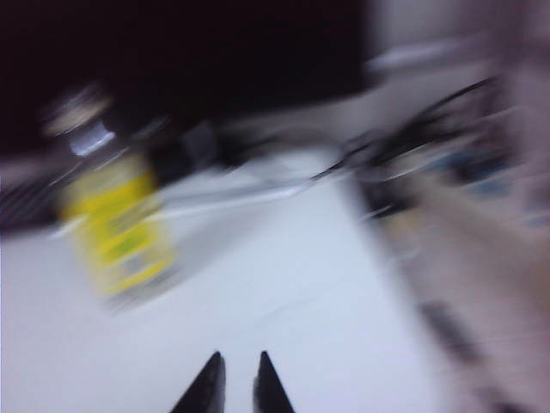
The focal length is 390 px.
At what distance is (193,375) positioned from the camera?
270 mm

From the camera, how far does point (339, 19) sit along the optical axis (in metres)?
0.426

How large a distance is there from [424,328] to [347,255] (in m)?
0.092

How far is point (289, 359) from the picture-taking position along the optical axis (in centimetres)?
26.8

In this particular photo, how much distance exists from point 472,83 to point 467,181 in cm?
20.6

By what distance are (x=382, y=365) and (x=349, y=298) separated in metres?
0.064

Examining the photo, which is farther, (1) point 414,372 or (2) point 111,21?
(2) point 111,21

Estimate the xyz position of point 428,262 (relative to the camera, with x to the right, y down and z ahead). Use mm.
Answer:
(158, 61, 418)

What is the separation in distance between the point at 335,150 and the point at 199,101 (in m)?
0.228

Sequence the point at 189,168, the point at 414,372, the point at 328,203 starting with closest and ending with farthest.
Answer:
the point at 414,372 < the point at 328,203 < the point at 189,168

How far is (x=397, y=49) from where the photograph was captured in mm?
577

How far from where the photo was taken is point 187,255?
0.399m

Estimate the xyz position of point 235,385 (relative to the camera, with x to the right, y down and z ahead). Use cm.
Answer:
(-2.9, 11.8, 25.8)

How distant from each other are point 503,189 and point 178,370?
0.357m

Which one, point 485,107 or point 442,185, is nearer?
point 442,185

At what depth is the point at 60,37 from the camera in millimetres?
422

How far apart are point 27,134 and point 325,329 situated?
0.423m

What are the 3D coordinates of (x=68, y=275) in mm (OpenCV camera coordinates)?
(-217, 72, 403)

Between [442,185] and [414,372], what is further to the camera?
[442,185]

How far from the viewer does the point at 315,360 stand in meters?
0.264

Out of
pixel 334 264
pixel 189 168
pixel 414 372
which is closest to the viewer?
pixel 414 372

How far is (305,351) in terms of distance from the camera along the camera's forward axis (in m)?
0.272

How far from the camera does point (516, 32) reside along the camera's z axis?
52.8 cm
